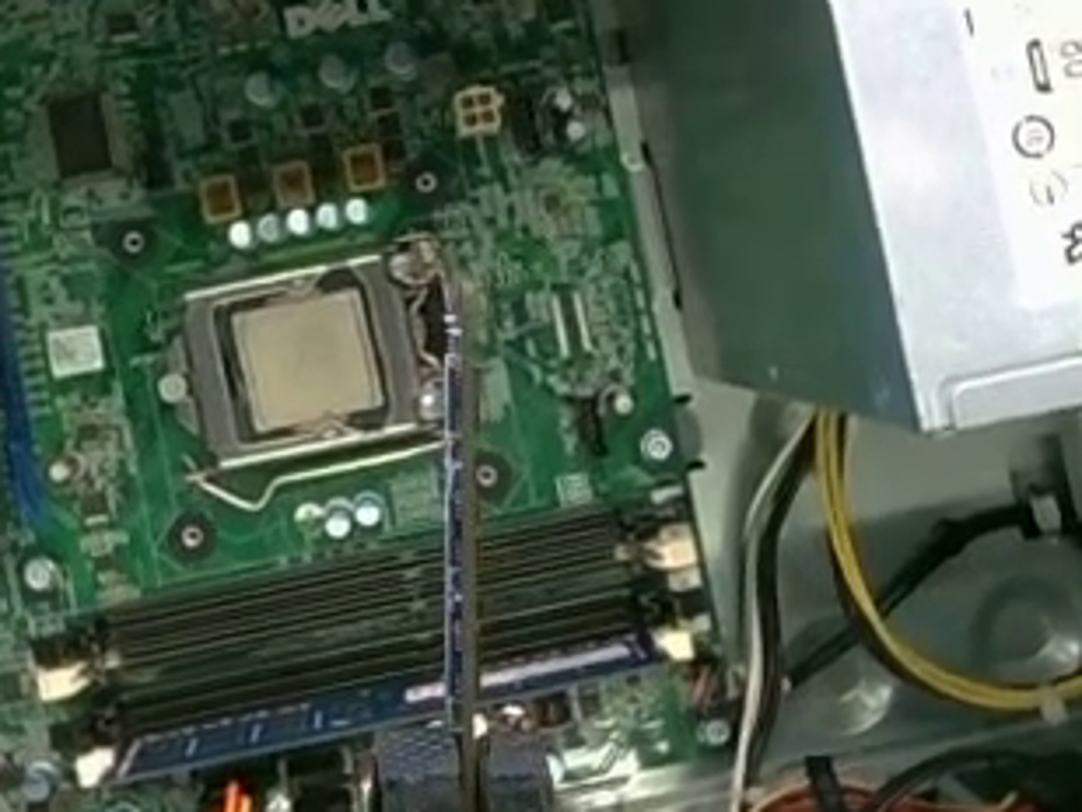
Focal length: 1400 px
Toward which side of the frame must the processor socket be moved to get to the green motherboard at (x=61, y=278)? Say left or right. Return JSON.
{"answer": "left"}

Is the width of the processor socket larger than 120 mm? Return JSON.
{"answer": false}

